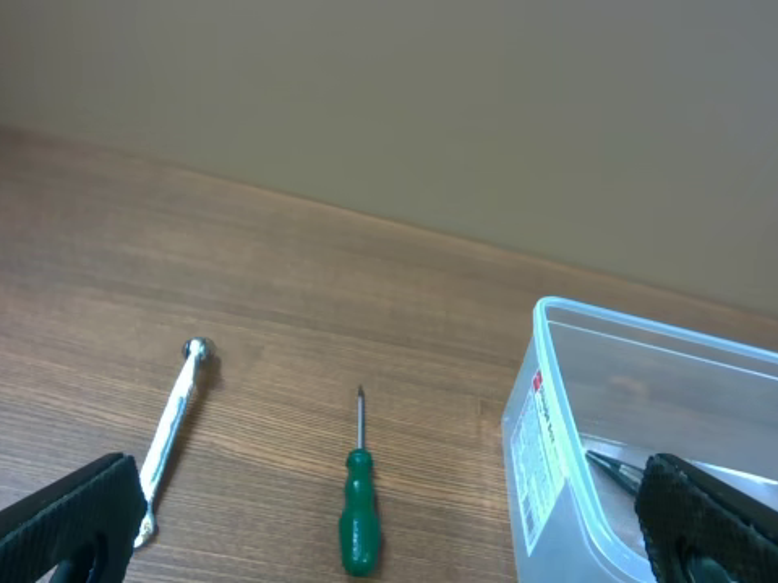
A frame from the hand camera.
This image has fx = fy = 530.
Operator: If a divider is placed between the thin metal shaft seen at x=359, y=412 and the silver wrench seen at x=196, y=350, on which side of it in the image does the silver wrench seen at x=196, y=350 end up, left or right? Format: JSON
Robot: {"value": "left"}
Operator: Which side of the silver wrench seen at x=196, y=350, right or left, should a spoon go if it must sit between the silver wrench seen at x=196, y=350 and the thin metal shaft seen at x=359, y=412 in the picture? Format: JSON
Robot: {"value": "right"}
